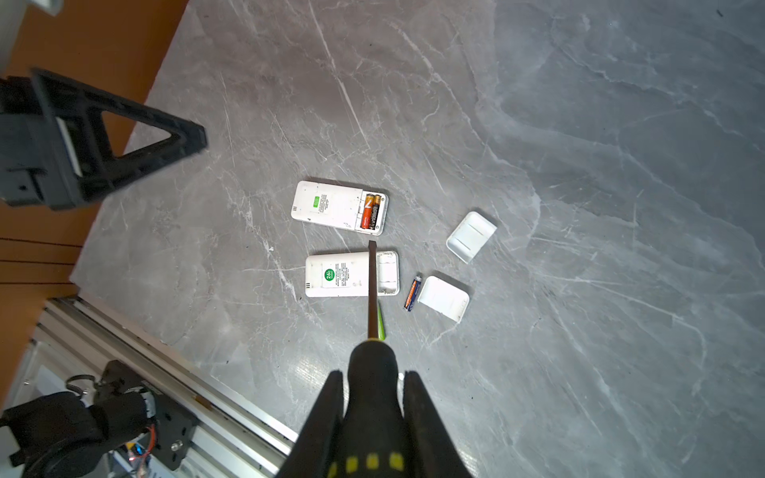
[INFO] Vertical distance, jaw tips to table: 0.26 m.
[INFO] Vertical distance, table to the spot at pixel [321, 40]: 0.00 m.
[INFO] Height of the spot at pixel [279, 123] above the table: 0.00 m.
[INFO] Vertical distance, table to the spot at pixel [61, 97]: 0.28 m.
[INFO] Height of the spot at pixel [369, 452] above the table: 0.29 m.
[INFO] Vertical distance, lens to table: 0.36 m.
